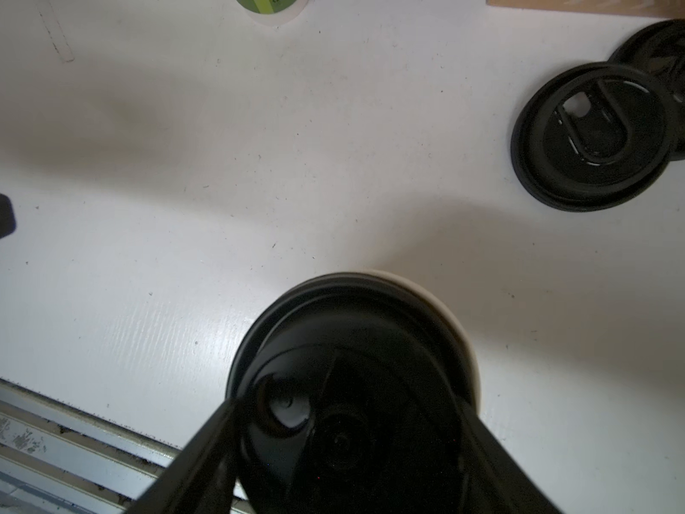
### Which is further into the scene, the spot at pixel x=292, y=368 or the loose black lids @ x=589, y=138?
Options: the spot at pixel x=292, y=368 | the loose black lids @ x=589, y=138
the loose black lids @ x=589, y=138

### Which is further into the scene, the spot at pixel x=34, y=106 or the spot at pixel x=656, y=458?
Options: the spot at pixel x=34, y=106 | the spot at pixel x=656, y=458
the spot at pixel x=34, y=106

### Compute the depth of the spot at pixel x=607, y=484 in camera coordinates.
Options: 7.7 inches | 13.1 inches | 4.5 inches | 2.7 inches
7.7 inches

### I'd like the distance from the camera to the spot at pixel x=521, y=94.
Options: 5.0 inches | 8.2 inches
8.2 inches

### Let me know the depth of the spot at pixel x=421, y=148.
Options: 3.9 inches | 0.8 inches | 1.8 inches | 8.4 inches
8.4 inches

### How far does the camera sit from the spot at pixel x=441, y=257?
Options: 1.8 inches | 8.3 inches | 5.0 inches | 3.0 inches
8.3 inches

### Distance between the spot at pixel x=34, y=106 and the loose black lids @ x=589, y=138 please
Options: 16.9 inches | 8.2 inches
16.9 inches

